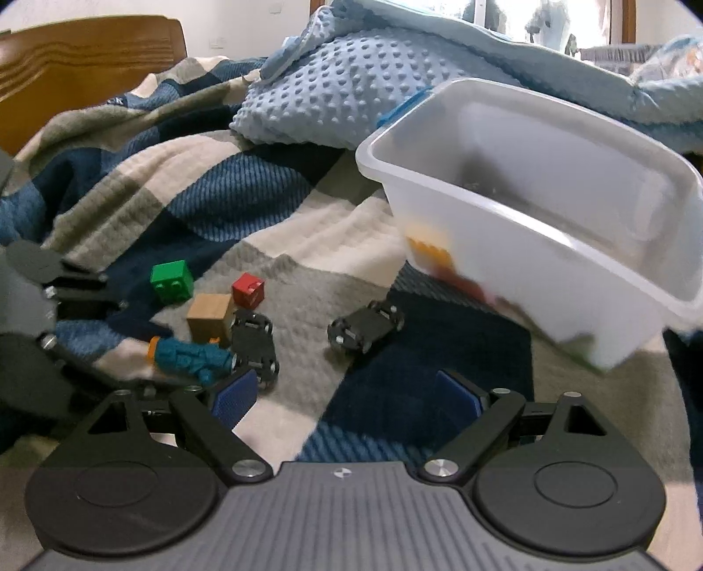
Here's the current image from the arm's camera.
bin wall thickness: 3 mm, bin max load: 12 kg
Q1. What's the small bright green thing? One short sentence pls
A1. It's a toy block.

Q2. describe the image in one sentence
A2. A gripper's view of a bed with a plaid cover, where a few small toys and blocks lie near an empty translucent plastic bin, with another dark gripper reaching in from the left.

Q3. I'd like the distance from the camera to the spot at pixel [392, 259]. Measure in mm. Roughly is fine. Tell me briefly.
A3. Depth: 330 millimetres.

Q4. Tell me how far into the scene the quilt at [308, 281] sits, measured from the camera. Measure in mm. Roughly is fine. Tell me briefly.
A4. 296 millimetres from the camera.

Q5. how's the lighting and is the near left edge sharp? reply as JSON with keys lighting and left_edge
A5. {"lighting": "daylight from a window at the back", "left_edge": "blurry"}

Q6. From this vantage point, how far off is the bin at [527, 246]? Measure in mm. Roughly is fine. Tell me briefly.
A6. Looks like 180 millimetres.

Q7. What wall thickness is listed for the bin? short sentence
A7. The bin's wall thickness is listed as 3 mm.

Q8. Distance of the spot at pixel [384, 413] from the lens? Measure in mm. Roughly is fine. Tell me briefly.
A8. Around 186 millimetres.

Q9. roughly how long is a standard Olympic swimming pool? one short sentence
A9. An Olympic swimming pool is 50 metres long.

